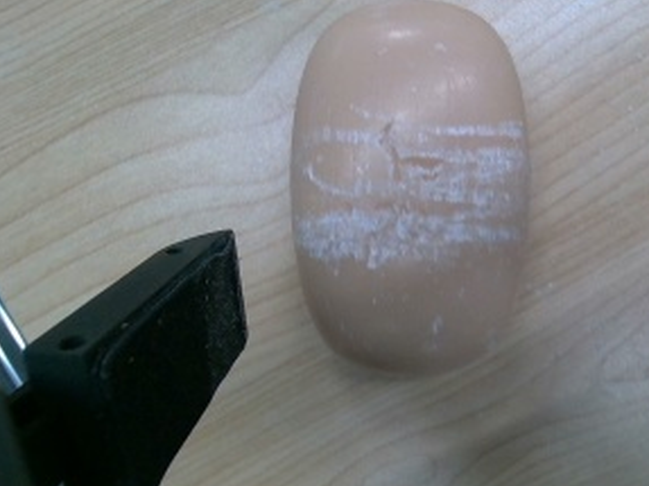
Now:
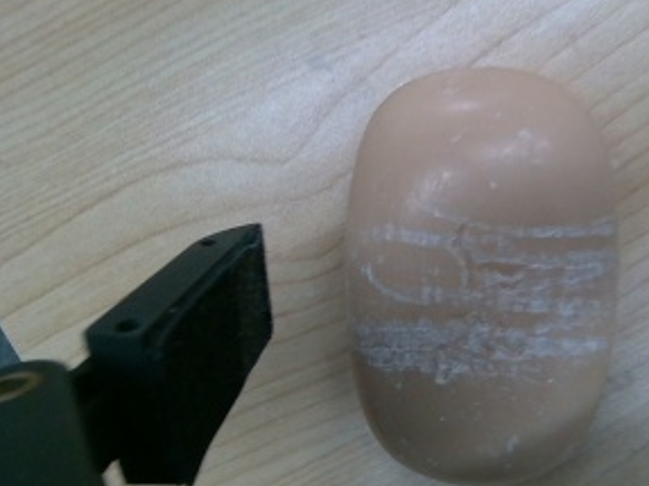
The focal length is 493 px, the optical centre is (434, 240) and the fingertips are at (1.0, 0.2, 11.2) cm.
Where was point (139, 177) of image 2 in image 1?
[108, 108]
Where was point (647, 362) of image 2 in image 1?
[568, 273]
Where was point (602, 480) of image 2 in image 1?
[531, 386]
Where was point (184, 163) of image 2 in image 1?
[150, 96]
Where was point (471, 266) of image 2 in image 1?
[397, 160]
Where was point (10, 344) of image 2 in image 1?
out of view
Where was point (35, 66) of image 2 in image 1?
[13, 7]
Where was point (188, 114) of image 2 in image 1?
[154, 51]
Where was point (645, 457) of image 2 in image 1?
[568, 363]
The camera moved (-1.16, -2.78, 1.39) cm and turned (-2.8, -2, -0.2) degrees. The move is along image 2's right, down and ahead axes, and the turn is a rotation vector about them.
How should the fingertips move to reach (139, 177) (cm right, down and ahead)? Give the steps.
In image 1: (108, 108)
Lens distortion: small
Without the rotation = (108, 108) rotated by (2.8, 2, 0.2) degrees = (128, 84)
Shift in y = 84 - 177 = -93 px
Pixels from centre = 84 - 240 = -156 px
Depth = (focal length × move down - pixels from centre × move ahead) / shift = (493 × (-2.78) - (-156) × 1.39) / (-93) = (-1370.54 - (-216.84)) / (-93) = -1153.7 / (-93) = 12.4 cm
Right of the camera = (x - centre x) × depth / focal length = (139 - 434) × 12.4 / 493 = -7.4 cm
Down from the camera = (y - centre y) × depth / focal length = (177 - 240) × 12.4 / 493 = -1.6 cm
Offset = (right, down, depth) - fingertips = (-7.4, -1.6, 12.4) - (1.0, 0.2, 11.2) = (-8.4, -1.8, 1.2) cm
Between the fingers? no
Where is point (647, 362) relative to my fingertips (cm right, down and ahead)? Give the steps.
In image 1: (568, 273)
Lens distortion: small
Without the rotation = (568, 273) rotated by (2.8, 2, 0.2) degrees = (586, 250)
Shift in y = 250 - 362 = -112 px
Pixels from centre = 250 - 240 = 10 px
Depth = (focal length × move down - pixels from centre × move ahead) / shift = (493 × (-2.78) - 10 × 1.39) / (-112) = (-1370.54 - 13.9) / (-112) = -1384.44 / (-112) = 12.4 cm
Right of the camera = (x - centre x) × depth / focal length = (647 - 434) × 12.4 / 493 = 5.4 cm
Down from the camera = (y - centre y) × depth / focal length = (362 - 240) × 12.4 / 493 = 3.1 cm
Offset = (right, down, depth) - fingertips = (5.4, 3.1, 12.4) - (1.0, 0.2, 11.2) = (4.4, 2.9, 1.2) cm
Between the fingers? no
